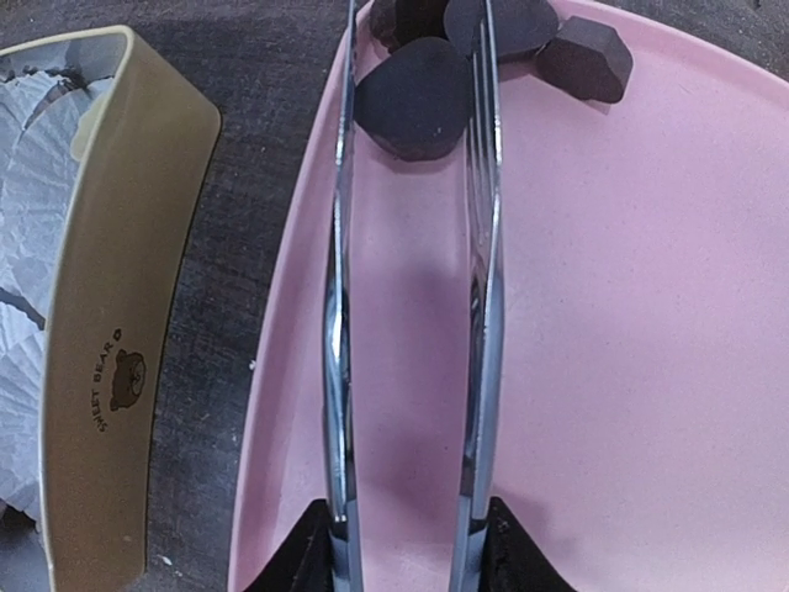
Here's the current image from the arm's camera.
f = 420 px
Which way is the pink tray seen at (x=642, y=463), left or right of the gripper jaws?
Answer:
Right!
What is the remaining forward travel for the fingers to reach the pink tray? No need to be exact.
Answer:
Looks like 12 mm.
